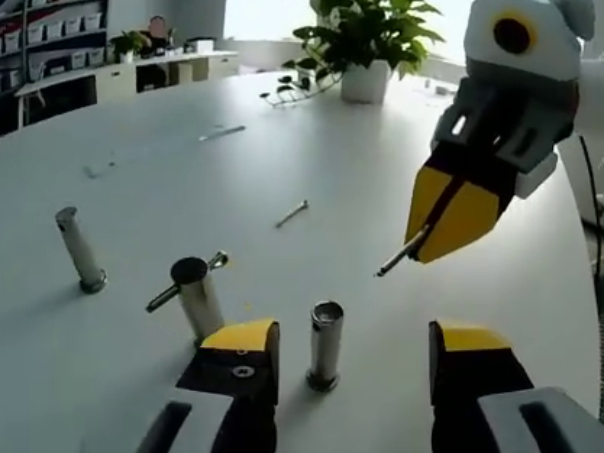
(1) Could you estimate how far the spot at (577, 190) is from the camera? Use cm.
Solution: 161.2 cm.
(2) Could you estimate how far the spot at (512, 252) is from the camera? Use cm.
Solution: 25.6 cm.
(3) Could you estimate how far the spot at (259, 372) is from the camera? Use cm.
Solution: 8.1 cm.
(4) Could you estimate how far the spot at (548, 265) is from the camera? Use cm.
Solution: 23.5 cm.
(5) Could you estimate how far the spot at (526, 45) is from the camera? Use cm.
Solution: 11.0 cm.
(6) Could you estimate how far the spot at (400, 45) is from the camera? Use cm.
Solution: 63.5 cm.
